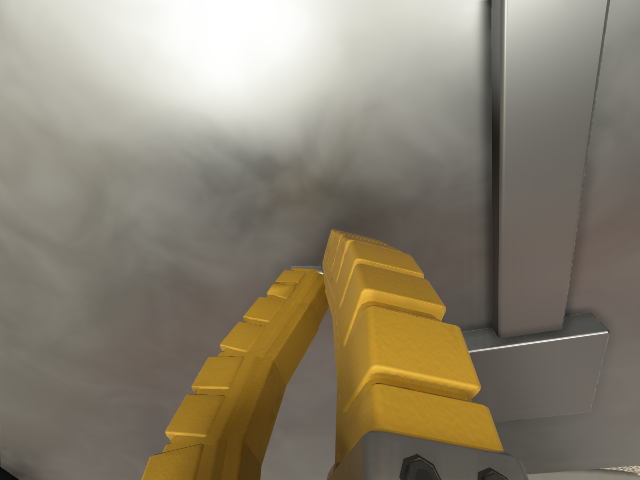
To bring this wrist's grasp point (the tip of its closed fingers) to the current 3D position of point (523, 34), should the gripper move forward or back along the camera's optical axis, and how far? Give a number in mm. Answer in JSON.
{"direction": "back", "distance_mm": 29}

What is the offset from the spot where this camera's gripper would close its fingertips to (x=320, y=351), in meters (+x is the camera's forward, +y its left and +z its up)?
(0.069, 0.007, -0.058)

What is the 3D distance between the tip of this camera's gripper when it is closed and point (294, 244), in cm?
3.8

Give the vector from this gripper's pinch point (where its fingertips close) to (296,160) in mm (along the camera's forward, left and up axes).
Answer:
(6, 18, 53)

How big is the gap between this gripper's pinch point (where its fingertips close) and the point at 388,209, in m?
0.044

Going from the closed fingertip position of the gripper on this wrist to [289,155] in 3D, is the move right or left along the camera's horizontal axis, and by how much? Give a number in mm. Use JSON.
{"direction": "left", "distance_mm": 21}

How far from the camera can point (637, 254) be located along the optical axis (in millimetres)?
164

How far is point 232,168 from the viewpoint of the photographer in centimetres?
15.0

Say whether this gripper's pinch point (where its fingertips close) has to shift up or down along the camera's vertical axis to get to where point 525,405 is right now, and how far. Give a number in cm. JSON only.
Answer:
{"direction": "down", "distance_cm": 9.0}

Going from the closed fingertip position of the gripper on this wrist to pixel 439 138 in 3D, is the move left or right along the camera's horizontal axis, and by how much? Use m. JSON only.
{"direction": "right", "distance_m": 0.045}

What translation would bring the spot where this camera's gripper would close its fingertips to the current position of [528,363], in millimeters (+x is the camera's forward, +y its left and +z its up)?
(44, -114, -56)

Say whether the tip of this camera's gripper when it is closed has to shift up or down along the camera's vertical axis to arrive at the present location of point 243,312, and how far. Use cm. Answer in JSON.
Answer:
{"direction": "down", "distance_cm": 2.9}

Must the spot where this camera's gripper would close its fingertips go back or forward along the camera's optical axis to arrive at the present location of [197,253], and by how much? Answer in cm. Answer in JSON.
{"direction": "forward", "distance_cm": 3.4}

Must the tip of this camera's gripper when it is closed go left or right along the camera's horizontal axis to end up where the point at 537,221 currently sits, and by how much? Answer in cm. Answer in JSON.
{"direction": "right", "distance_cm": 9.3}

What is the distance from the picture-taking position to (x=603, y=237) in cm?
16.0

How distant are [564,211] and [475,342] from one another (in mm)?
86

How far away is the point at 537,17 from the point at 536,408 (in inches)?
8.61

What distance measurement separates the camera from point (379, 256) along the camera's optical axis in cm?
7.6

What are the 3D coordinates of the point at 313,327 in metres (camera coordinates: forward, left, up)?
(0.120, 0.002, -0.033)

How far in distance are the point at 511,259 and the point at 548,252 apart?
1.7 cm
